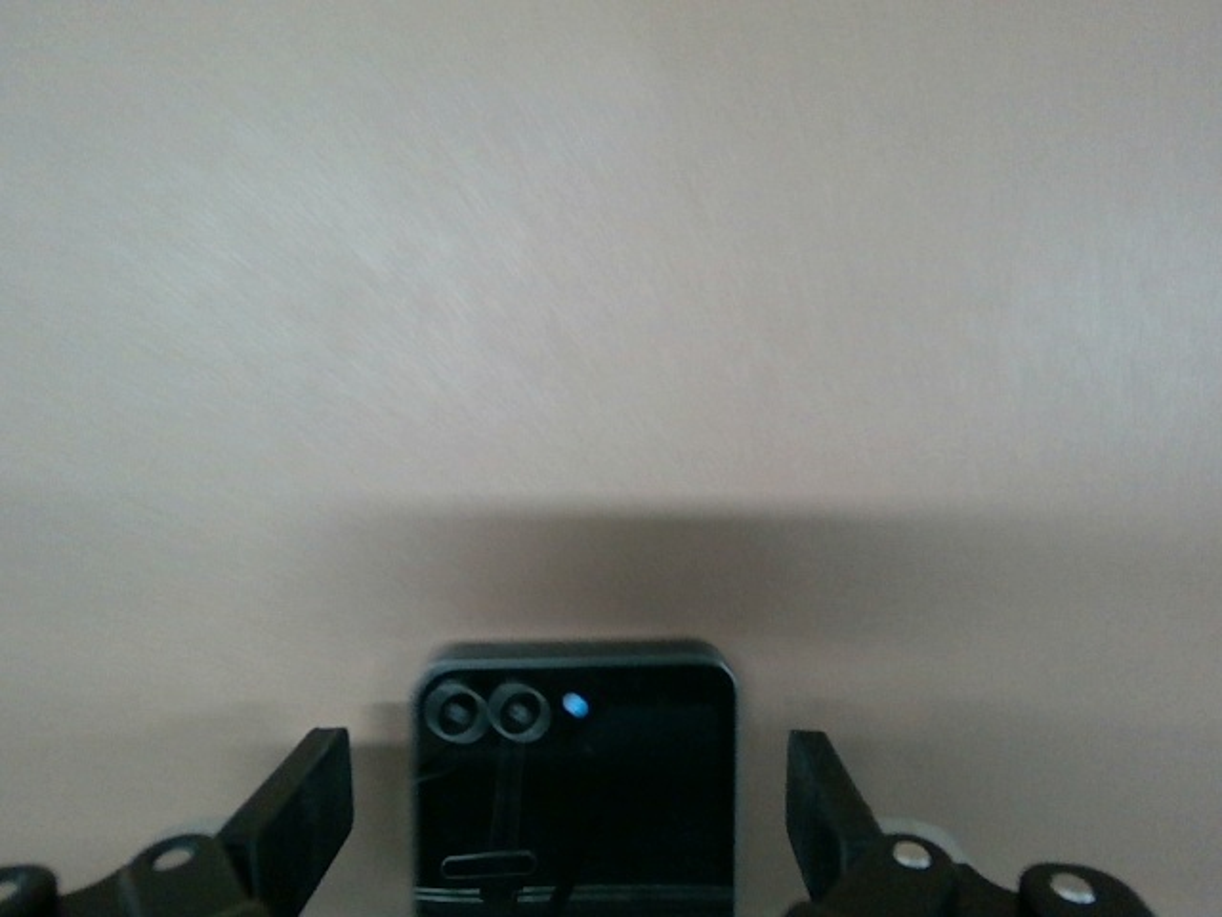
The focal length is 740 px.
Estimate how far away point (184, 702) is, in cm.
16.9
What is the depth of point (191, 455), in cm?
16.5
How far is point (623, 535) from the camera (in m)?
0.174
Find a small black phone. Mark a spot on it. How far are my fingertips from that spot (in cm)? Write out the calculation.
Where the fingertips would meet: pixel (570, 746), depth ≈ 16.4 cm
Small black phone: pixel (575, 765), depth ≈ 16.2 cm
Ahead = object depth - fingertip depth = 16.2 - 16.4 = -0.2 cm
Right of the fingertips ≈ 0.1 cm
Down from the fingertips ≈ 0.3 cm
Total distance = sqrt(ahead^2 + right^2 + down^2) = sqrt((-0.2)^2 + 0.1^2 + 0.3^2) = 0.4 cm
